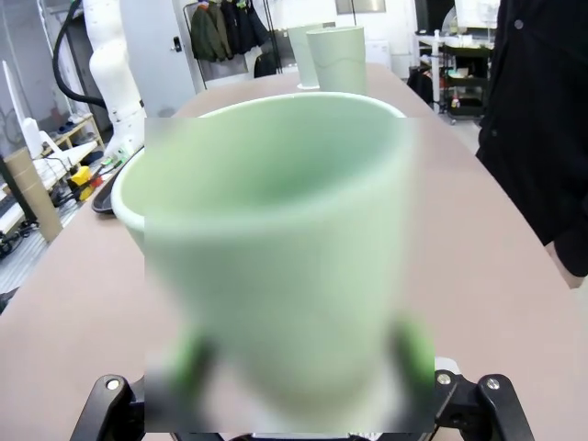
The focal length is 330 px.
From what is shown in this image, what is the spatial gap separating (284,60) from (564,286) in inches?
167.89

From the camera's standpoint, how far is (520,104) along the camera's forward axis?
42.0 cm

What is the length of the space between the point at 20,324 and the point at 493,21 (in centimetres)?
334.2

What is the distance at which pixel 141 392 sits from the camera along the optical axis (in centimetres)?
8.8

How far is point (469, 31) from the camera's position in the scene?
7.846 feet

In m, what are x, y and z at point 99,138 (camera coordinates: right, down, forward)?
(-2.082, -0.990, 3.049)

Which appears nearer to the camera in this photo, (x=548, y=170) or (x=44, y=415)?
(x=44, y=415)

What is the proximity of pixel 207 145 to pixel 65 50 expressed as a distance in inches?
185.62

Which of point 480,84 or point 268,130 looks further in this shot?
point 480,84

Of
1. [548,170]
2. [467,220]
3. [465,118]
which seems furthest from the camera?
[465,118]

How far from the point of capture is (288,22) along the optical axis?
352.6 cm

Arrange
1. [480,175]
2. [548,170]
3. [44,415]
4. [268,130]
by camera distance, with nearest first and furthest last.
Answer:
[268,130] < [44,415] < [480,175] < [548,170]

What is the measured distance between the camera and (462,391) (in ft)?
0.276

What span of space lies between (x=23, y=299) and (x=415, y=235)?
1.472ft

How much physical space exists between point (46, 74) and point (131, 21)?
50.55 inches

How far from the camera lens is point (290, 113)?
0.367 ft

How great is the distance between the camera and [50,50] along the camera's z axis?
8.579ft

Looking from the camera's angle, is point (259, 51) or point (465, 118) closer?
point (465, 118)

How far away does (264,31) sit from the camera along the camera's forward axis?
3.378 meters

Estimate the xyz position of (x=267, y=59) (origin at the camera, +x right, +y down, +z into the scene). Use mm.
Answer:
(-324, -2056, 3631)

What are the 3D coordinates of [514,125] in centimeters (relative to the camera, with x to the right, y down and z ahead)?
(36.3, -17.5, 45.1)

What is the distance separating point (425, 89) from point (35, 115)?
3.962 m

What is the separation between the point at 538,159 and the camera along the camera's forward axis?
0.418m
